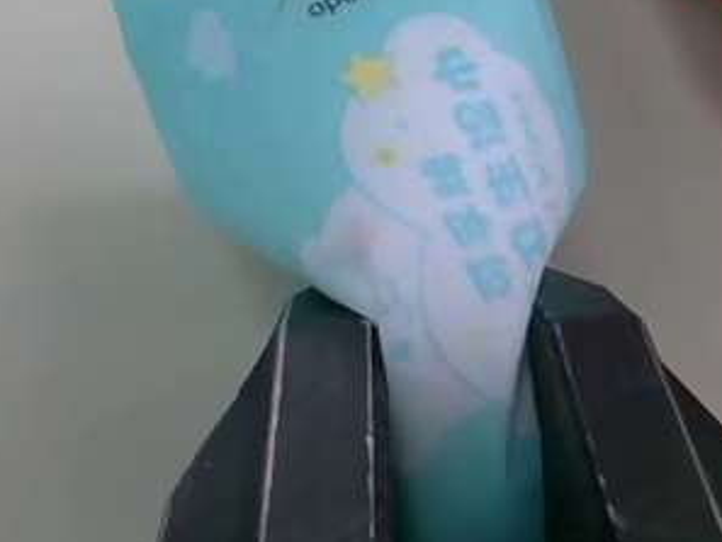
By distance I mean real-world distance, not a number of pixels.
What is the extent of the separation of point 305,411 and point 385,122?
2.8cm

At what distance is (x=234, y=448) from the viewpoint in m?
0.061

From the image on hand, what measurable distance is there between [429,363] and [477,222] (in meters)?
0.012

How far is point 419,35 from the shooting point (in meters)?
0.083

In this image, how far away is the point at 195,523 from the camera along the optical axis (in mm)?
61

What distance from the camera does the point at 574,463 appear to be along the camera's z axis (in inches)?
2.51

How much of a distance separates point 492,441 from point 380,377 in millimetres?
10

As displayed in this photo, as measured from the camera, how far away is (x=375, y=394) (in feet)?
0.214

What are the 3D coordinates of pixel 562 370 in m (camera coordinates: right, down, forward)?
(0.014, 0.007, 0.068)

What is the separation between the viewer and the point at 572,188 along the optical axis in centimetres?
8.2

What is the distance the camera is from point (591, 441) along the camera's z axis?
6.3 centimetres

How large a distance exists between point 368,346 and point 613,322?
0.062 ft

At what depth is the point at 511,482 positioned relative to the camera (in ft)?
0.232

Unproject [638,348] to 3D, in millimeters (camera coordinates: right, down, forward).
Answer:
(20, 6, 70)

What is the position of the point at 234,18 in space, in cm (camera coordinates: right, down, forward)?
(-1.2, -2.4, 8.7)

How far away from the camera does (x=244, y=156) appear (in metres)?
0.082
